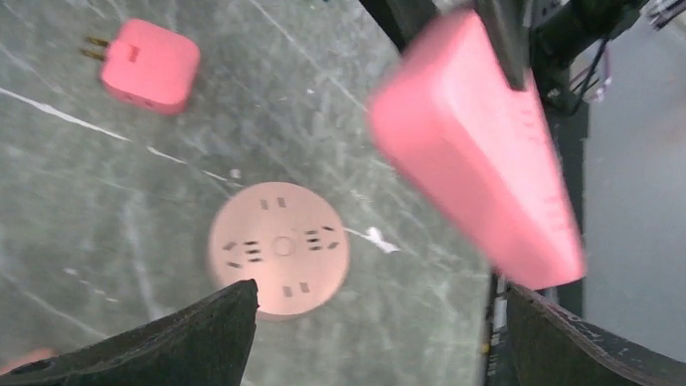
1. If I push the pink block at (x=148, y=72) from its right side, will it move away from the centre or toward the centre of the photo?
away from the centre
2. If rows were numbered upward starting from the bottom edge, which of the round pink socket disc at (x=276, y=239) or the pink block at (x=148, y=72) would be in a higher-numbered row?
the pink block
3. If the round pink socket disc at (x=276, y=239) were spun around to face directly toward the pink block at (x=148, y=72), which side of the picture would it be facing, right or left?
left
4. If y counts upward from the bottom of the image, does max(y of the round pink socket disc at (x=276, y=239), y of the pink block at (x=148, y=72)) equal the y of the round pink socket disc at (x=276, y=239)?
no
